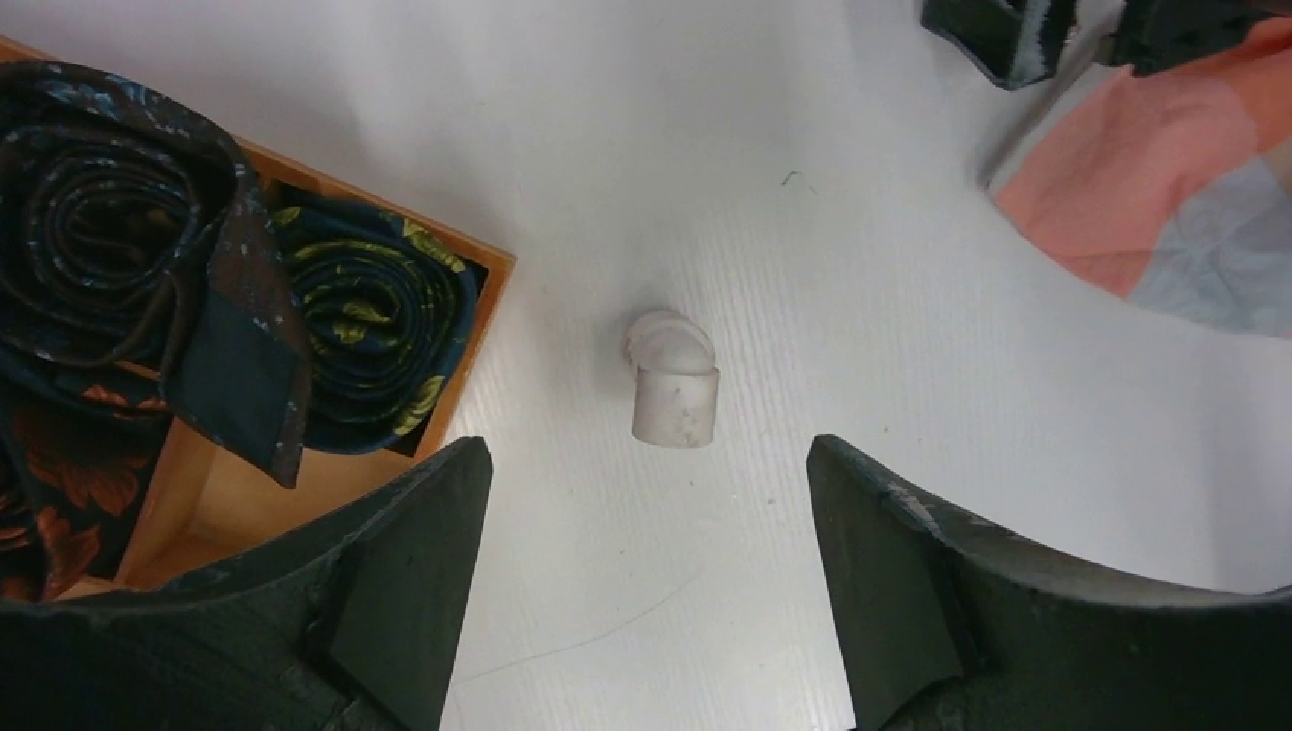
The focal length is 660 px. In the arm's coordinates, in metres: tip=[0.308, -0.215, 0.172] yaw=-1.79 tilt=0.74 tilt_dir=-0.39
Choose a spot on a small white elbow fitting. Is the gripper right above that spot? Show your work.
Small white elbow fitting: at (666, 346)
Spot straight below the gripper: (596, 354)
Offset right in the image ~ 0.025 m
Offset up in the image ~ 0.009 m
Image right, in the arm's axes = (cos(yaw), sin(yaw)) = (cos(-1.79), sin(-1.79)) = (-0.217, -0.976)
Image up, in the arm's axes = (-sin(yaw), cos(yaw)) = (0.976, -0.217)
Move = offset right * image right + offset up * image up = 0.025 * (-0.217, -0.976) + 0.009 * (0.976, -0.217) = (0.003, -0.026) m
Target = tip + move = (0.308, -0.215) + (0.003, -0.026) = (0.311, -0.241) m
Length of the move = sqrt(0.003**2 + (-0.026)**2) = 0.026 m
Lined up (within 0.02 m)? 0.026 >= 0.02, so no
